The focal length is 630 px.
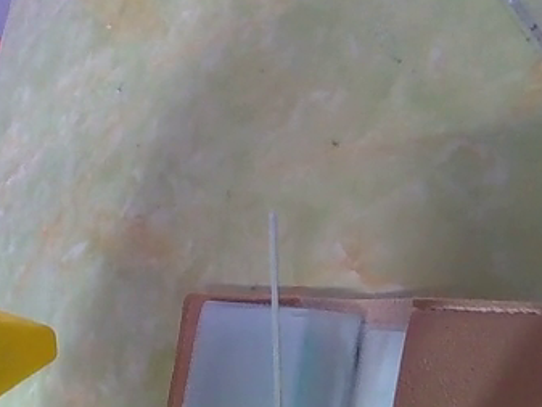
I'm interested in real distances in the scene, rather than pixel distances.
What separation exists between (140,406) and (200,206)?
8.2 cm

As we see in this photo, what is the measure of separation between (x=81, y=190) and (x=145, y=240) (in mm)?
91

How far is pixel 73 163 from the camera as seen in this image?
14.59 inches

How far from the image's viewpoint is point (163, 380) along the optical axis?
0.761 ft

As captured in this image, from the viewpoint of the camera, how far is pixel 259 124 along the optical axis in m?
0.233

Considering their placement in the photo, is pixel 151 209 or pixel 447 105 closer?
pixel 447 105

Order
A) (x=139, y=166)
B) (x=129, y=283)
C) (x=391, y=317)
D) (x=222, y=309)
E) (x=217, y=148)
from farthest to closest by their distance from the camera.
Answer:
(x=139, y=166), (x=129, y=283), (x=217, y=148), (x=222, y=309), (x=391, y=317)

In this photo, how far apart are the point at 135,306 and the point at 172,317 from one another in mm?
32

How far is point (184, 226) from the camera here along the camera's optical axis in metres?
0.253

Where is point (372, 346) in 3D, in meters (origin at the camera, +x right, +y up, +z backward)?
(0.026, -0.037, -0.159)

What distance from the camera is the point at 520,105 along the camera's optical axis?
151 millimetres

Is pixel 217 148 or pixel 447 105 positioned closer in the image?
pixel 447 105

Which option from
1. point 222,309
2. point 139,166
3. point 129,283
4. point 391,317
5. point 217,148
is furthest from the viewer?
point 139,166

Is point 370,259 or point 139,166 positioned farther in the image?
point 139,166

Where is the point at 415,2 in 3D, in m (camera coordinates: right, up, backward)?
(0.042, 0.058, -0.190)

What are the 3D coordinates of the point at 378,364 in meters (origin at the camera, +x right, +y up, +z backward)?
(0.027, -0.041, -0.155)

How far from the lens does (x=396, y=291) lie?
162mm

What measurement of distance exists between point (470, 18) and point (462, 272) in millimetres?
70

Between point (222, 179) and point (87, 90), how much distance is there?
17.9 cm

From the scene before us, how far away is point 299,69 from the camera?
22.4 cm

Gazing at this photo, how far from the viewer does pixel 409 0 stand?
192 mm

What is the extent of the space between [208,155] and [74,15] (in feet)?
0.805

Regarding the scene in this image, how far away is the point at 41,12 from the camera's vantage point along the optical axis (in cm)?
52.0
